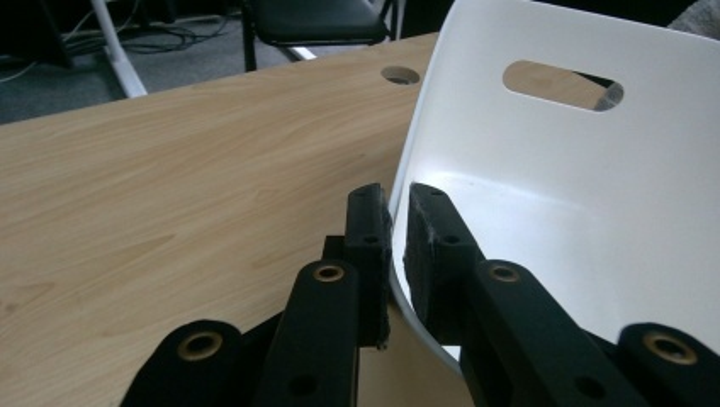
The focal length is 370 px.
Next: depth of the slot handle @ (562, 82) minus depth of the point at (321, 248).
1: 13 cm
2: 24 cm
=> 2
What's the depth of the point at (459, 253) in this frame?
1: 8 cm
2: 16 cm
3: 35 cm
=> 1
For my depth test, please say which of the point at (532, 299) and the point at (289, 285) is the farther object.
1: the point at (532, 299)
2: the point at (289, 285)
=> 2
